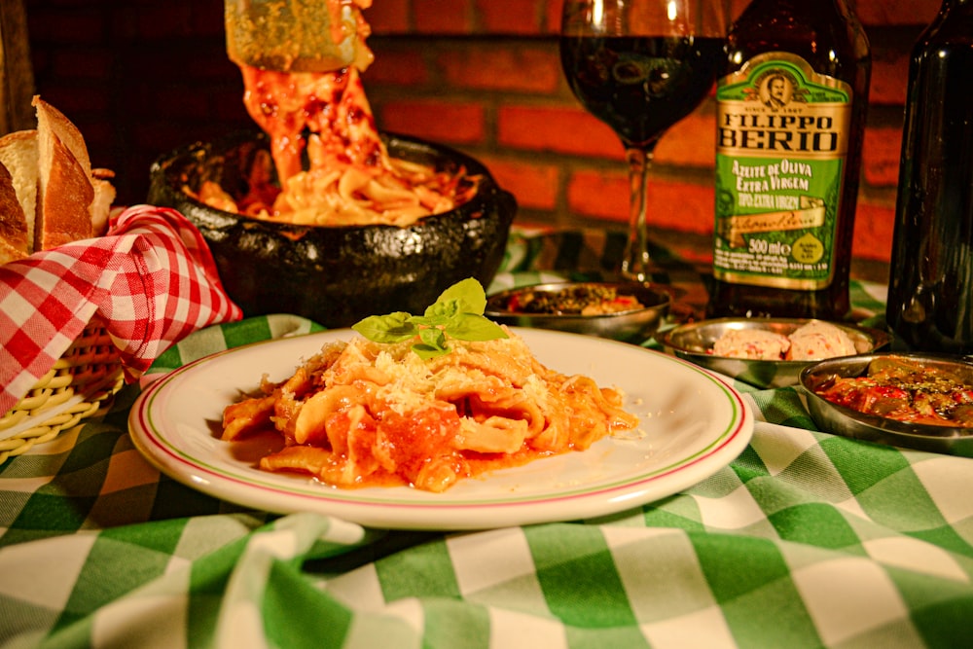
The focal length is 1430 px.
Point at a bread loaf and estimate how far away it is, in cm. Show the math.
Position in the image: (61, 180)
Endpoints: (55, 108), (67, 242)
Size in the image = sqrt((67 - 55)**2 + (242 - 108)**2) = 135 px
Actual size ~ 6.8 cm
Distance from the camera = focal length * actual size / size in the image = 1430 * 6.8 / 135 = 72.0 cm
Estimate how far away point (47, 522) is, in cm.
61.1
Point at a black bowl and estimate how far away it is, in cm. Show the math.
Position in the image: (338, 252)
Endpoints: (151, 202), (501, 258)
Size in the image = sqrt((501 - 151)**2 + (258 - 202)**2) = 354 px
Actual size ~ 20.9 cm
Distance from the camera = focal length * actual size / size in the image = 1430 * 20.9 / 354 = 84.4 cm
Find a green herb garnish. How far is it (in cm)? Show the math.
Position in the image: (437, 322)
Endpoints: (355, 330), (497, 324)
Size in the image = sqrt((497 - 355)**2 + (330 - 324)**2) = 142 px
Actual size ~ 6.6 cm
Distance from the camera = focal length * actual size / size in the image = 1430 * 6.6 / 142 = 66.5 cm
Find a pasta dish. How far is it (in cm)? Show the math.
Position in the image: (424, 413)
Endpoints: (223, 421), (631, 415)
Size in the image = sqrt((631 - 223)**2 + (421 - 415)**2) = 408 px
Actual size ~ 18.0 cm
Distance from the camera = focal length * actual size / size in the image = 1430 * 18.0 / 408 = 63.1 cm
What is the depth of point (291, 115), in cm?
96.4
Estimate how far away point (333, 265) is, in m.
0.828
